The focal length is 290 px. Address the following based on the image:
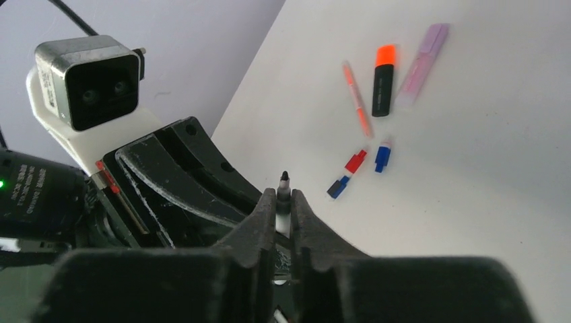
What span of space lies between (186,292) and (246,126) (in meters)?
0.58

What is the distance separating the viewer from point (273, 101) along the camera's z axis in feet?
1.85

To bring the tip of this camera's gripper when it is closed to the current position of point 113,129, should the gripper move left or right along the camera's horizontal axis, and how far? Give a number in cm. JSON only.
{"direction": "left", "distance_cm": 9.7}

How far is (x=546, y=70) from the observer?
0.955 ft

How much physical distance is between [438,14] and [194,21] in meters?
0.47

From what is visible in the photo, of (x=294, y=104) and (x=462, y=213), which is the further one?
(x=294, y=104)

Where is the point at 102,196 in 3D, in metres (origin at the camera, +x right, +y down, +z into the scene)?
(-0.101, 0.019, 0.158)

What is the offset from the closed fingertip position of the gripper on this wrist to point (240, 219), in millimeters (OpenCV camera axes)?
(-23, 13, 4)

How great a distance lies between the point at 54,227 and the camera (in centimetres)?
19.7

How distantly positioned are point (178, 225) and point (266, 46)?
55.5 cm

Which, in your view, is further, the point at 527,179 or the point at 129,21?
the point at 129,21

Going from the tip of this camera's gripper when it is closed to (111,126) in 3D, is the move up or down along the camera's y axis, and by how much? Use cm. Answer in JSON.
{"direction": "up", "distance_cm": 3.7}

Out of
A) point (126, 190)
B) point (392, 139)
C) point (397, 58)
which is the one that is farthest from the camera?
point (397, 58)

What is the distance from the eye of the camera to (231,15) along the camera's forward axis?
65.2cm

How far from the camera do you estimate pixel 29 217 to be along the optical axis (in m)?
0.18

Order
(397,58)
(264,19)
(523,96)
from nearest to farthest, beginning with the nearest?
(523,96) → (397,58) → (264,19)

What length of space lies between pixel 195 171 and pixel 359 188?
0.875 ft

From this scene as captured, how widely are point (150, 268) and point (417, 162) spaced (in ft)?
1.18

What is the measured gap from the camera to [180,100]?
66.1cm

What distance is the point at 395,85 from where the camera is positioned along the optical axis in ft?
1.31

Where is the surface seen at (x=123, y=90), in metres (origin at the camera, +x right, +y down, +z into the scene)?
(-0.093, -0.040, 0.164)

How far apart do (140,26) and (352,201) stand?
0.52m

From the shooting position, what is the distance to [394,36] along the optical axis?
1.397 feet

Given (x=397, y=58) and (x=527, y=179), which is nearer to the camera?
(x=527, y=179)

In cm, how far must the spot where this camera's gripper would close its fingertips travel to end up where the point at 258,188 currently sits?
37.1

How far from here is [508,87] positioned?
30.8 cm

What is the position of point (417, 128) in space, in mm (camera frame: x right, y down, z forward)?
(162, -42, 361)
